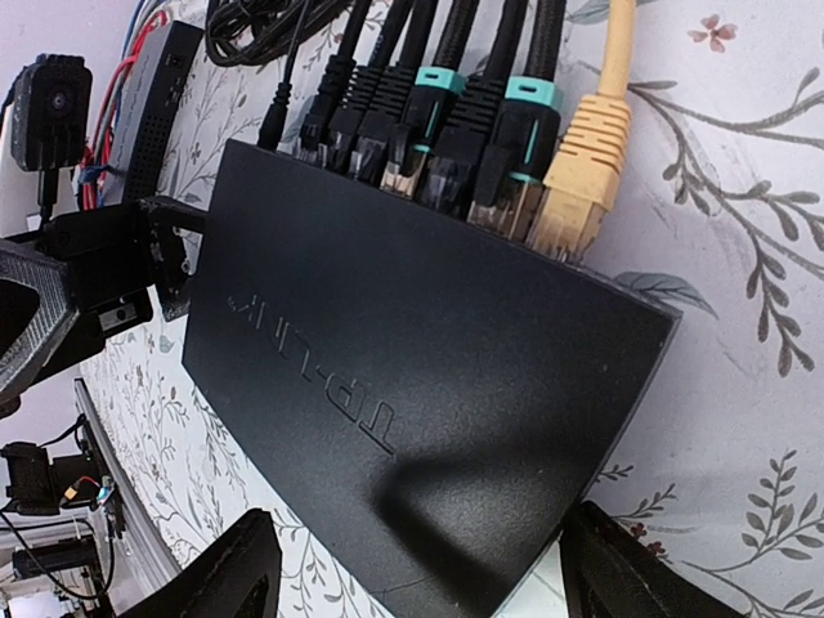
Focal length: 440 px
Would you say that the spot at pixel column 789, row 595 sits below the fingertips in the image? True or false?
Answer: true
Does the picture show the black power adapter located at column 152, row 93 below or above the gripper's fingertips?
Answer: above
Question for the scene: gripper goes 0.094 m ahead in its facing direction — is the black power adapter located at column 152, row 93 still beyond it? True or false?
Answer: true
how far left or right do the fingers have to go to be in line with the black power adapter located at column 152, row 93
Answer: 0.186 m to the left
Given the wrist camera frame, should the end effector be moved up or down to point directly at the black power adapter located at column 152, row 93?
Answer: up
